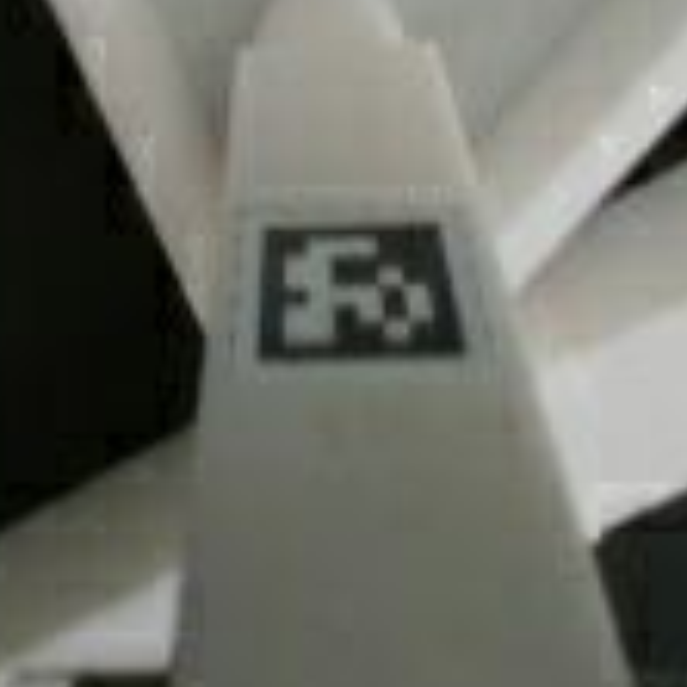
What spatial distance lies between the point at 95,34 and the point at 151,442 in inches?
2.28

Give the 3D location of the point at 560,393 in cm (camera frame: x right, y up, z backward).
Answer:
(3.7, -0.5, -17.0)

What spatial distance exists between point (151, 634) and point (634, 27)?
105 millimetres

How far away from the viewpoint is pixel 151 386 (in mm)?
195

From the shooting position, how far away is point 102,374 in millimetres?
193

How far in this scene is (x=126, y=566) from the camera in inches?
7.00

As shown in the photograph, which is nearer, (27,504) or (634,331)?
(634,331)

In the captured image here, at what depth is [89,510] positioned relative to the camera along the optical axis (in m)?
0.193

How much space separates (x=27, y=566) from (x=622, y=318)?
4.47 inches

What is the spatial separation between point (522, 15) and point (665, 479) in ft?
0.175

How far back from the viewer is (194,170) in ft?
0.546

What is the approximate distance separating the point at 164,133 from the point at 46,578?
0.186ft

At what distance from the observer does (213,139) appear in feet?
0.600

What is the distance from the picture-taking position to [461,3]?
180mm

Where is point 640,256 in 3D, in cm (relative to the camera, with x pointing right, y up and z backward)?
(5.1, 0.9, -17.0)

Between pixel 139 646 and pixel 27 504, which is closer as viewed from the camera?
pixel 139 646

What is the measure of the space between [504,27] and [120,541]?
0.090 metres

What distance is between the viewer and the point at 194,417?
0.646 feet

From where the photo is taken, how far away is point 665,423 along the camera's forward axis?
172 millimetres

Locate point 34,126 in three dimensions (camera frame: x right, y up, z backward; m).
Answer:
(-0.058, 0.023, -0.181)
